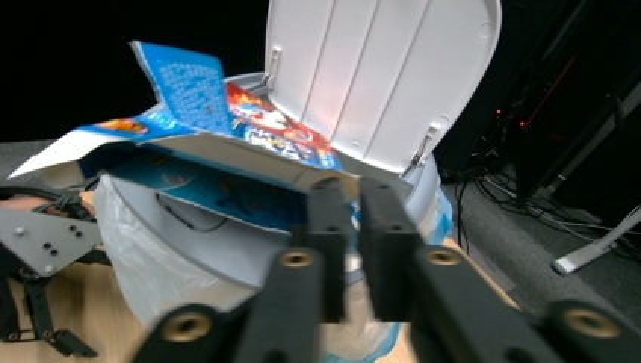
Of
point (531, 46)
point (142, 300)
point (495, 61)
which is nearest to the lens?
point (142, 300)

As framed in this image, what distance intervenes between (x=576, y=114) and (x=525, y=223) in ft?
1.92

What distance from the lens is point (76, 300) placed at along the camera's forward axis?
352 mm

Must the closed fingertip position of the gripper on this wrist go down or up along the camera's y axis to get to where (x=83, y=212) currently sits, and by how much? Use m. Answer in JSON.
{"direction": "down", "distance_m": 0.022}

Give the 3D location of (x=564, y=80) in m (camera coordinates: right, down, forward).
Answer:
(1.294, -0.531, 1.724)

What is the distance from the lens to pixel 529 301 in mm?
1340

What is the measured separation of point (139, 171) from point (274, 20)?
0.649ft

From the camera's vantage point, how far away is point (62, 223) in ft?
0.89

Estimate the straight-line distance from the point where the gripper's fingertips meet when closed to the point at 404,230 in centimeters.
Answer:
3.6

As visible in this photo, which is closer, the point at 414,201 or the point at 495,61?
the point at 414,201

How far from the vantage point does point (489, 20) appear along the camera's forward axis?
19.1 centimetres

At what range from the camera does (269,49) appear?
27.7cm

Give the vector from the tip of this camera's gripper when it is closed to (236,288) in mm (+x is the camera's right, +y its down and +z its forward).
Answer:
(-47, 42, 37)

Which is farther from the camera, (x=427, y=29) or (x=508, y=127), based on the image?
(x=508, y=127)

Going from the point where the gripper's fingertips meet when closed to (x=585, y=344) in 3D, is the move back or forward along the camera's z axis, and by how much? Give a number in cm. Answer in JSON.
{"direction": "back", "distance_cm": 6.4}

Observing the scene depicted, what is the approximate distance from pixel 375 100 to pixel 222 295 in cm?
17.3

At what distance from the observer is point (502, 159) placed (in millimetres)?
1955

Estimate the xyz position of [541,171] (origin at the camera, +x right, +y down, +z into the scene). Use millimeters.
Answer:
(1029, -44, 1514)

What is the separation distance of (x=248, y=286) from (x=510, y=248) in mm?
1708

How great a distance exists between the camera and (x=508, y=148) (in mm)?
1934

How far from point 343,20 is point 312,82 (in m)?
0.05

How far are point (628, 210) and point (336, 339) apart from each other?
2.20 m

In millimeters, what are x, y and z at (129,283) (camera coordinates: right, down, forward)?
(-116, 62, 199)

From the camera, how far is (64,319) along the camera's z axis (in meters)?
0.34

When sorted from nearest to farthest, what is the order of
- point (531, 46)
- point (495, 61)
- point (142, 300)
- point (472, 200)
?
point (142, 300) → point (531, 46) → point (495, 61) → point (472, 200)

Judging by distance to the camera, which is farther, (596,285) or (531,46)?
(596,285)

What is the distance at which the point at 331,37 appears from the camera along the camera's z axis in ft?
0.81
